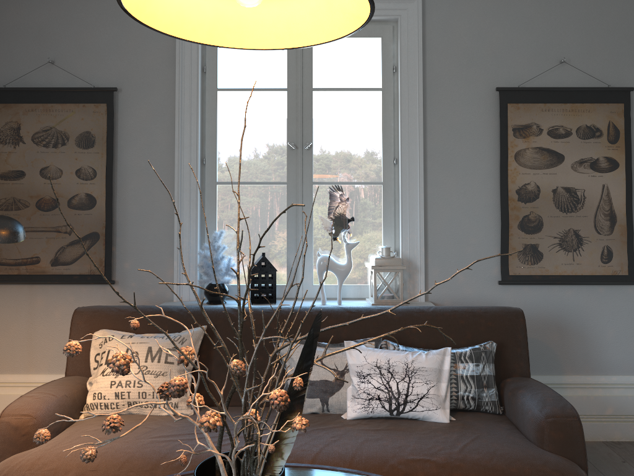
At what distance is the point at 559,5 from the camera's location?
3.14 m

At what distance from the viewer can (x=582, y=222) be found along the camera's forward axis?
3.11 m

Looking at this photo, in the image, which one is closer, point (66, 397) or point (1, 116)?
point (66, 397)

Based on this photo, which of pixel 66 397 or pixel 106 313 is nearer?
pixel 66 397

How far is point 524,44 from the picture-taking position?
10.3ft

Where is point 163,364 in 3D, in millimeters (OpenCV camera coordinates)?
(-668, 566, 2385)

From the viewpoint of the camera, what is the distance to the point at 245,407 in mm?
1104

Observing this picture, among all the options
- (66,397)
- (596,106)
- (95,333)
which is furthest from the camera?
(596,106)

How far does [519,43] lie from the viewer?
124 inches

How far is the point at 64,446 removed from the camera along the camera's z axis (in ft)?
6.62

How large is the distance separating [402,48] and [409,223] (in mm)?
1001

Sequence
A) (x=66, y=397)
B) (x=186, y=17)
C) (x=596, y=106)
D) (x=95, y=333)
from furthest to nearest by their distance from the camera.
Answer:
(x=596, y=106), (x=95, y=333), (x=66, y=397), (x=186, y=17)

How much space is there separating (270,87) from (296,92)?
0.50 feet

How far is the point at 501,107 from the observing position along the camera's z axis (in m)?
3.10

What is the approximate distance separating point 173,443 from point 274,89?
79.5 inches

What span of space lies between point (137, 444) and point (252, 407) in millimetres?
1146

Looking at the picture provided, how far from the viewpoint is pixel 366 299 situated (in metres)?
3.16

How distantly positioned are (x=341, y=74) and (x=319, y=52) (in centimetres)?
18

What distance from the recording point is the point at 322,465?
5.67 feet

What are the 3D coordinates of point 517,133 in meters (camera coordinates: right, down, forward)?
(1.13, -0.57, 3.10)

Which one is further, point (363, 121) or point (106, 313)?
point (363, 121)

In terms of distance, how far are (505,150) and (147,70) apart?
2.11m

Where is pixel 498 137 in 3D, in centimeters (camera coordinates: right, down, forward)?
(104, -55, 314)
